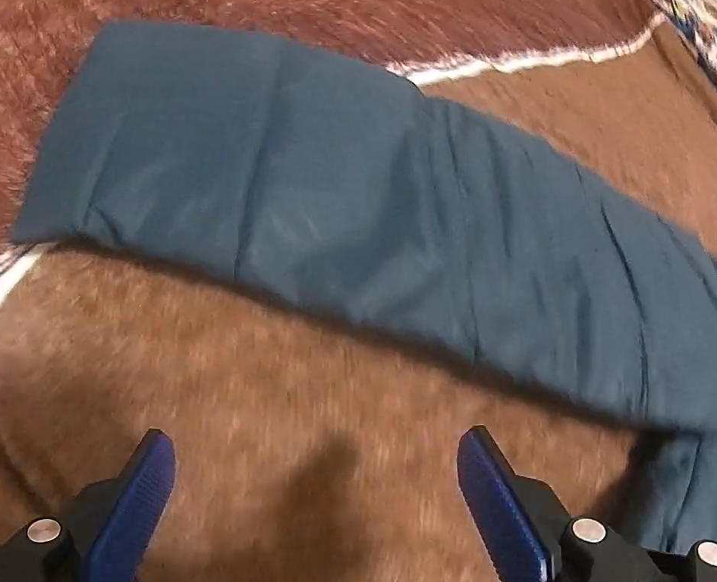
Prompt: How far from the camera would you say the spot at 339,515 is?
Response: around 0.144 m

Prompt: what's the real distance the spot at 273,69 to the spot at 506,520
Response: around 0.199 m

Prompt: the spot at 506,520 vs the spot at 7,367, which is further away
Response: the spot at 7,367

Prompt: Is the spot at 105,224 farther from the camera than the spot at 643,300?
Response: no

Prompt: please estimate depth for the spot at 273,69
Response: around 0.197 m

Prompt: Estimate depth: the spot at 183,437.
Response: around 0.137 m

